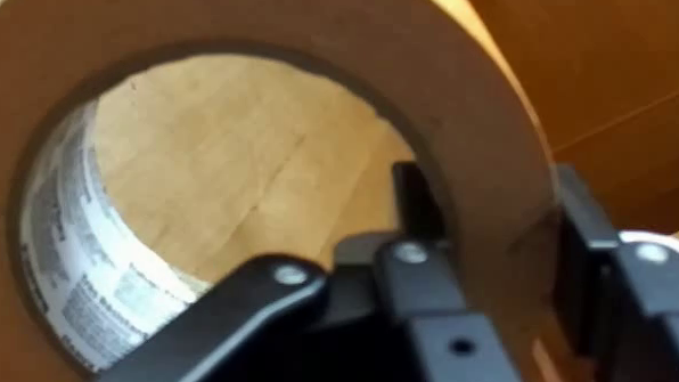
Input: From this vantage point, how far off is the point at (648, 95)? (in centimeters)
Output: The depth is 66.3 cm.
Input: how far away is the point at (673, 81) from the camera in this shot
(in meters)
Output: Depth: 0.654 m.
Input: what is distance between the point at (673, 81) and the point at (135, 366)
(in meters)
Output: I get 0.632 m.
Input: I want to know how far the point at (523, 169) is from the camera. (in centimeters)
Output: 13.9 cm or so.
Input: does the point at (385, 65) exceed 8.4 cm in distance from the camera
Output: Yes.
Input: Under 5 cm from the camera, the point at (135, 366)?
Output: No.
